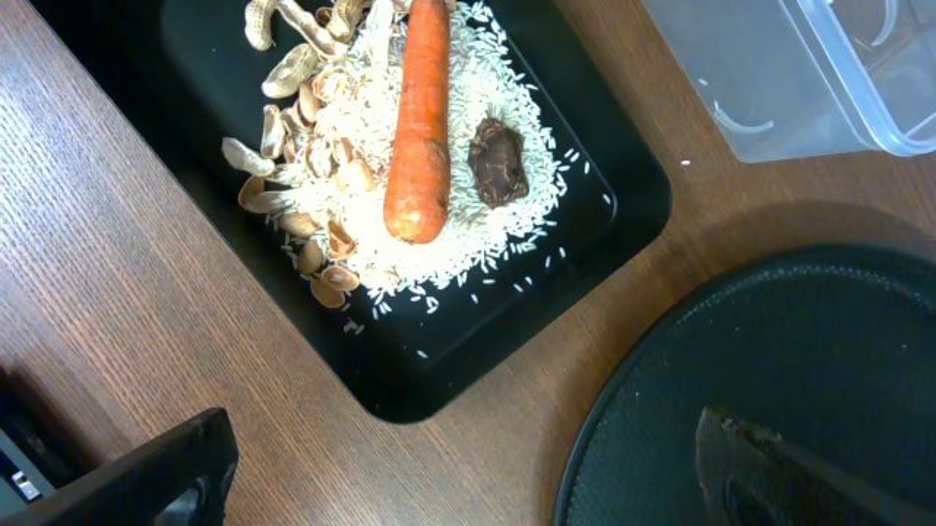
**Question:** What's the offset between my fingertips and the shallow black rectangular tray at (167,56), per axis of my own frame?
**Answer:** 15cm to the left, 6cm up and 18cm forward

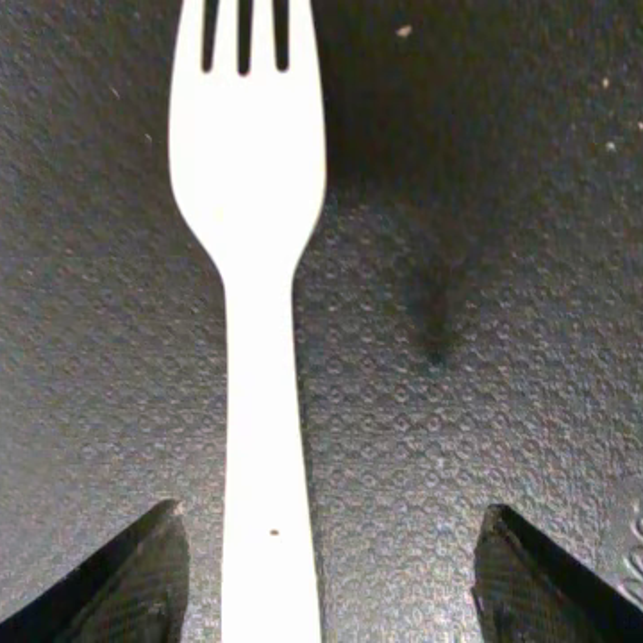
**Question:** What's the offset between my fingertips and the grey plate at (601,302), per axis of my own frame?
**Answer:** 5cm to the right, 3cm up and 3cm forward

